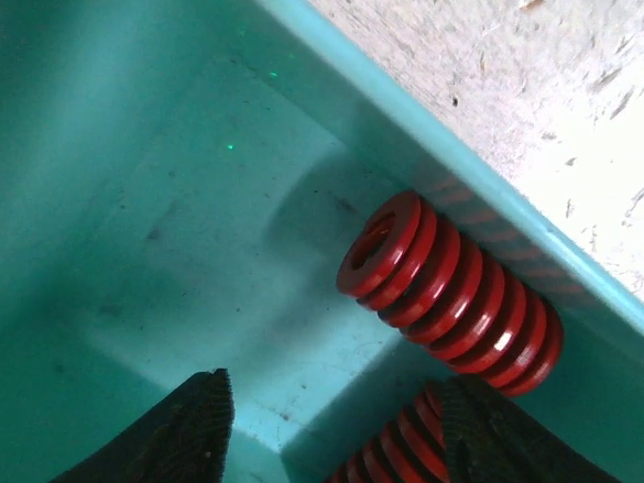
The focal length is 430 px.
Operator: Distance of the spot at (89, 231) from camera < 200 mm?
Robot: Yes.
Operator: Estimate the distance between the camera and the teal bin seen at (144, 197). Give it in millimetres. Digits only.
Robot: 113
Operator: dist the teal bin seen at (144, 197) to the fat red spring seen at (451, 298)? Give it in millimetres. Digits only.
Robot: 80
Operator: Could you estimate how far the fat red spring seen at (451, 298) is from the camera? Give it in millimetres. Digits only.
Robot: 89
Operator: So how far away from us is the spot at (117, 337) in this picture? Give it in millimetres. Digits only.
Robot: 125
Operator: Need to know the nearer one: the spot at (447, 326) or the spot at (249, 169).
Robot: spot at (447, 326)
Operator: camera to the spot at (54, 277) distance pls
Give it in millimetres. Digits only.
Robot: 115
